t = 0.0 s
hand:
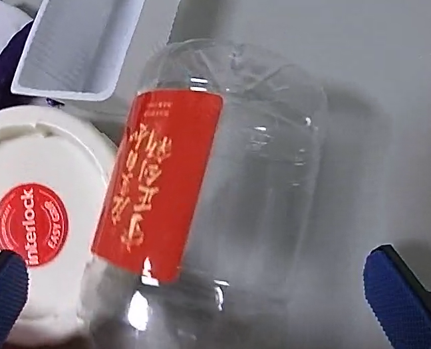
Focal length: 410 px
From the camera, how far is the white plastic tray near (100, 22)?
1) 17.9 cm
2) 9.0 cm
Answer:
1) 17.9 cm
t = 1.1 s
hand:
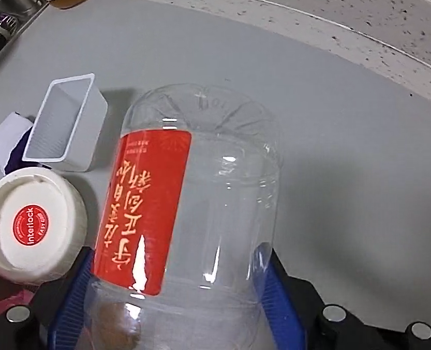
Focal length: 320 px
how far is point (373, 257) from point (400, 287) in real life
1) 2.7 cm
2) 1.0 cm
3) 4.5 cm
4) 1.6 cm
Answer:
1) 2.7 cm
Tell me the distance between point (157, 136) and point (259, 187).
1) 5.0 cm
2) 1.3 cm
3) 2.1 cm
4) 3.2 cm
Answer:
4) 3.2 cm
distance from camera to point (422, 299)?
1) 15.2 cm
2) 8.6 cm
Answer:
1) 15.2 cm
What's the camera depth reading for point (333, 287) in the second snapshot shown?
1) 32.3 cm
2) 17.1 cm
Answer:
2) 17.1 cm
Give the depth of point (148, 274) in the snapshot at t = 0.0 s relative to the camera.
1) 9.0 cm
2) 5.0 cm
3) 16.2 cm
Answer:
1) 9.0 cm
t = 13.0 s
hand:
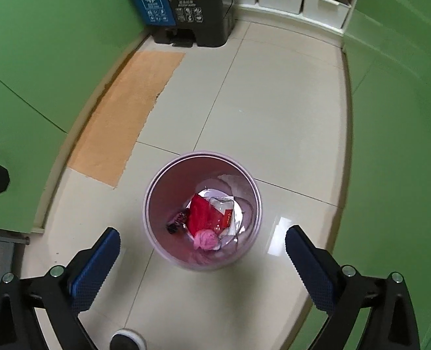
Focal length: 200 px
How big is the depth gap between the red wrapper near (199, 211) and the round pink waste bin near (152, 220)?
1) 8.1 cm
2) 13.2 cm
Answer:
2) 13.2 cm
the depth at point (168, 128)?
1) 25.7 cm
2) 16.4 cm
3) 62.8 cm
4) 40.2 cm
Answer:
3) 62.8 cm
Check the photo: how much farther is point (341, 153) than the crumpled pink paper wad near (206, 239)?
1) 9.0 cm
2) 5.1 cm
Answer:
1) 9.0 cm
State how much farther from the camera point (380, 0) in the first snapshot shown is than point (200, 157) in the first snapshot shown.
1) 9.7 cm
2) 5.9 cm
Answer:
2) 5.9 cm
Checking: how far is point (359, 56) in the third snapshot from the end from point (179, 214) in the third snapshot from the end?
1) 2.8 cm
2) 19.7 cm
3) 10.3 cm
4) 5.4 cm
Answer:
3) 10.3 cm
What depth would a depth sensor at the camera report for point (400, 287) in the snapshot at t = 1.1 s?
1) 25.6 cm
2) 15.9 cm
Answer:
2) 15.9 cm
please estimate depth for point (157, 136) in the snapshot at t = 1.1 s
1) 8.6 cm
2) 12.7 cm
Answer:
1) 8.6 cm
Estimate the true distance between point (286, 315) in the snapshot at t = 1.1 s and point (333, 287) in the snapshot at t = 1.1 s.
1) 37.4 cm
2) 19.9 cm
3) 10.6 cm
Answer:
3) 10.6 cm
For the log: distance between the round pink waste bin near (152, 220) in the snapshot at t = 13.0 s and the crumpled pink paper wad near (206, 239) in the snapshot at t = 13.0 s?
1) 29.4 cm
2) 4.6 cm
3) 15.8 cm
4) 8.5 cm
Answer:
3) 15.8 cm
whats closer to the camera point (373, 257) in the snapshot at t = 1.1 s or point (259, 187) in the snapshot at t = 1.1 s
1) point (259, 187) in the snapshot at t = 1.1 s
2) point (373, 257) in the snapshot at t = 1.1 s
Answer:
1) point (259, 187) in the snapshot at t = 1.1 s
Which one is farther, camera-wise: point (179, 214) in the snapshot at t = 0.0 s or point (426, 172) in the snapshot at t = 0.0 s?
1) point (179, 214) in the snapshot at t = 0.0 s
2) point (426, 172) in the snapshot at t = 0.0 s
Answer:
2) point (426, 172) in the snapshot at t = 0.0 s
